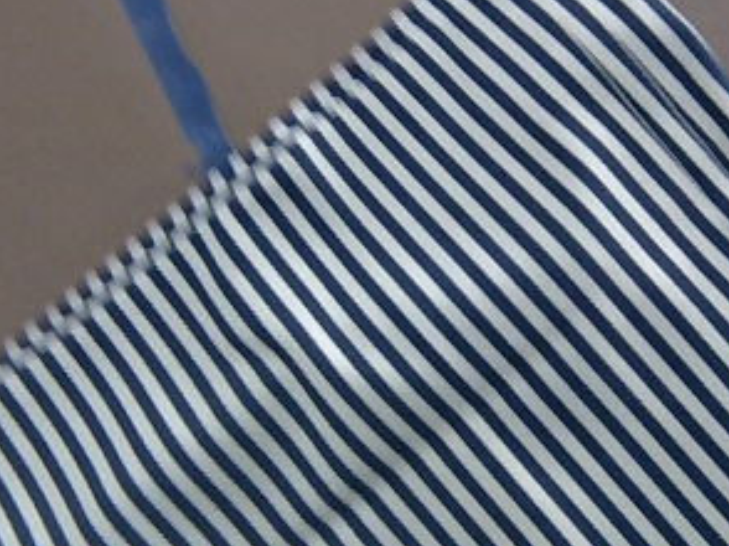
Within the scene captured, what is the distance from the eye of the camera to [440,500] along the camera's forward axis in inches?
10.09

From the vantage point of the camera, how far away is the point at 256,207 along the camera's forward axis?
27.7 cm

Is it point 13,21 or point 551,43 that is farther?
point 13,21

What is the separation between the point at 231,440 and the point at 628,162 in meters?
0.11

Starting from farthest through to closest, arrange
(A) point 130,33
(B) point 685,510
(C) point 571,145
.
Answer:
(A) point 130,33
(C) point 571,145
(B) point 685,510

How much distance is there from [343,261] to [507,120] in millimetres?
50

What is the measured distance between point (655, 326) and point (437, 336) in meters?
0.05

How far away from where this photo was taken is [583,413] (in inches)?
9.81

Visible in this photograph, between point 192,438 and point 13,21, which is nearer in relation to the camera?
point 192,438

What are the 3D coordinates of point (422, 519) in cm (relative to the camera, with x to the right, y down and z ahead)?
(1.3, 5.6, 25.8)

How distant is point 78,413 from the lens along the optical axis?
0.909 ft

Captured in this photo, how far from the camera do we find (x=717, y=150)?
0.25 metres

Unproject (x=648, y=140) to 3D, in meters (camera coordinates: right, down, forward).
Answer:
(0.064, -0.030, 0.257)

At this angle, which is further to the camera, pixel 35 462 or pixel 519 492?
pixel 35 462

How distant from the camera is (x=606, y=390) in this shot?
0.813 ft

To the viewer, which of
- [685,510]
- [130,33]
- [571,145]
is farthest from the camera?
[130,33]

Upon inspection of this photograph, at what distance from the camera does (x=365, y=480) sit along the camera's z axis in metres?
0.26

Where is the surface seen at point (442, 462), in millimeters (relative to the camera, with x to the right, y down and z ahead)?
(17, 43, 256)

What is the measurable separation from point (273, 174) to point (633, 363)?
96mm

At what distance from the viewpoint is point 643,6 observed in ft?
0.84

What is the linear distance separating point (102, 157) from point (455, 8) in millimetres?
90

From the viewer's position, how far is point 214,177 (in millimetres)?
279

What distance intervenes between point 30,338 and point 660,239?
0.15 meters
